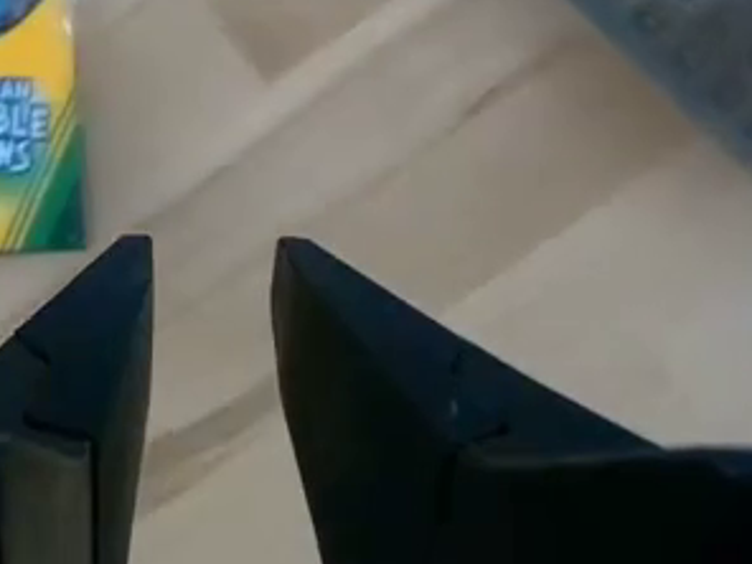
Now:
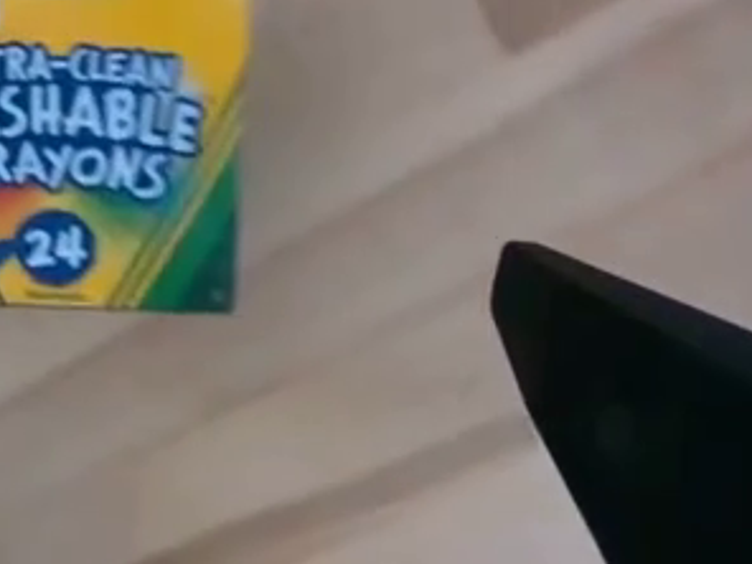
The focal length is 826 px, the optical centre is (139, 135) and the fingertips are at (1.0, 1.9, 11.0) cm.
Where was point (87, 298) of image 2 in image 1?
out of view
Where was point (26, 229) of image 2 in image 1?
out of view
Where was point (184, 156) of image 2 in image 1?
[40, 141]
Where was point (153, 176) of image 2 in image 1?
[22, 156]
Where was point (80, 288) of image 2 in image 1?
out of view
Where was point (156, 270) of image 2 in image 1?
[29, 221]
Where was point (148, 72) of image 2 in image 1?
[14, 90]
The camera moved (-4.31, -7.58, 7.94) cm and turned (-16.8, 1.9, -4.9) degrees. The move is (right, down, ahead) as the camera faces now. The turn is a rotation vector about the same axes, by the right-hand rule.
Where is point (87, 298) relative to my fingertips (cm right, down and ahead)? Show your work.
Same point in image 1: out of view, so can't triangulate
Depth by eye ≈ 16.4 cm
Right of the camera = (x − centre x) × depth ÷ focal length = (87 − 139) × 16.4 ÷ 826 = -1.0 cm
Down from the camera = (y − centre y) × depth ÷ focal length = (298 − 135) × 16.4 ÷ 826 = 3.2 cm
Offset = (right, down, depth) − fingertips = (-1.0, 3.2, 16.4) − (1.0, 1.9, 11.0) = (-2.0, 1.3, 5.4) cm
If I closed now, would that point be between the fingertips? no
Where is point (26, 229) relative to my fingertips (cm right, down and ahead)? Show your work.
Same point in image 1: out of view, so can't triangulate
Depth by eye ≈ 16.0 cm
Right of the camera = (x − centre x) × depth ÷ focal length = (26 − 139) × 16.0 ÷ 826 = -2.2 cm
Down from the camera = (y − centre y) × depth ÷ focal length = (229 − 135) × 16.0 ÷ 826 = 1.8 cm
Offset = (right, down, depth) − fingertips = (-2.2, 1.8, 16.0) − (1.0, 1.9, 11.0) = (-3.2, -0.1, 5.0) cm
If I closed now, would that point be between the fingertips? no
